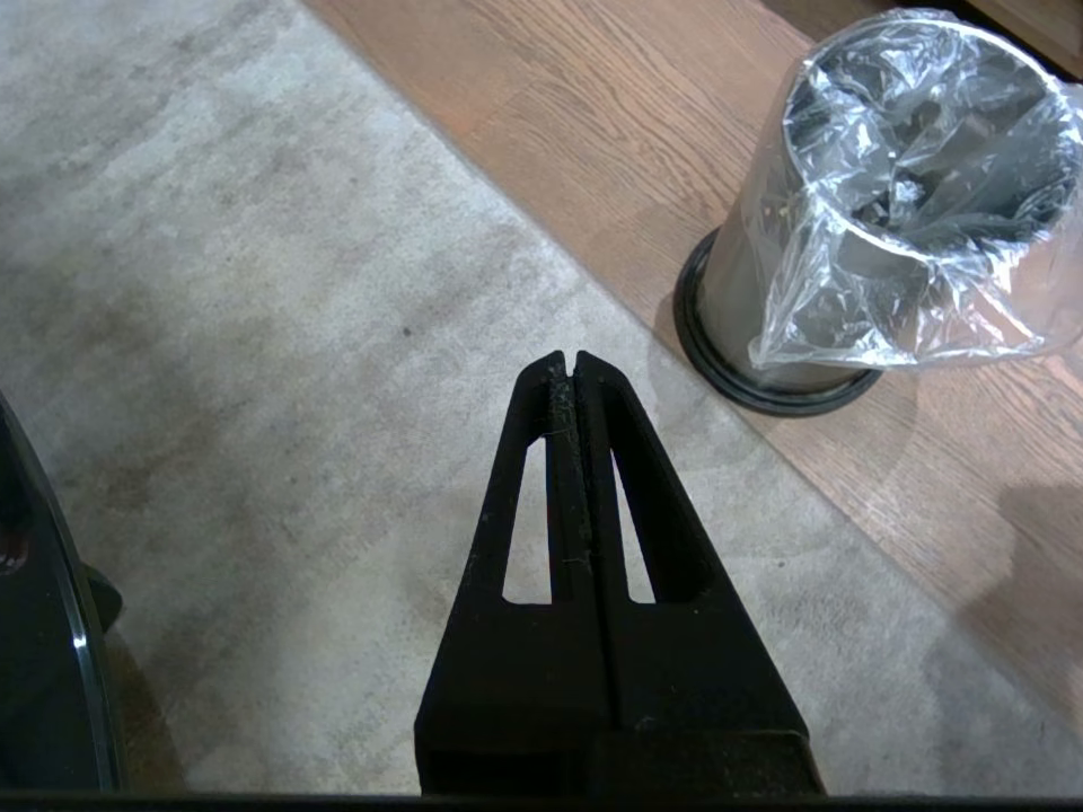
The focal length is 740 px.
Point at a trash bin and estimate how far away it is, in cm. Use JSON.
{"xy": [930, 240], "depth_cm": 48.9}
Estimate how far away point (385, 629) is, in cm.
72.0
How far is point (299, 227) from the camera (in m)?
0.840
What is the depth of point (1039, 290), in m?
0.454
